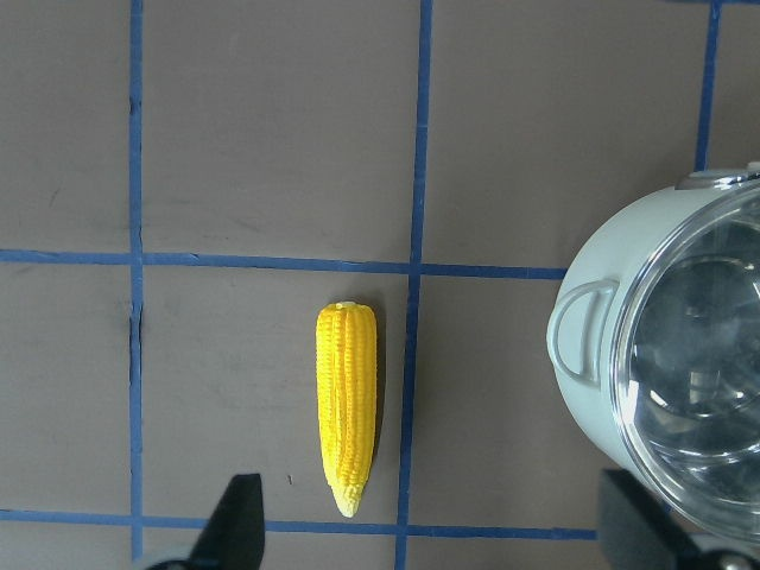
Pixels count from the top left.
Would you say the lid @ <686, 331> is left or right of the gripper?
[A] right [B] left
[A]
Advance the TCP 20 centimeters along its approach direction: would it remain short of the corn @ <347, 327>?
[A] No [B] Yes
[B]
can u tell if the corn is left or right of gripper
[A] right [B] left
[B]
Moving forward 50 centimeters along where it's aimed, does the hand stay short of the lid @ <686, 331>?
[A] Yes [B] No
[B]
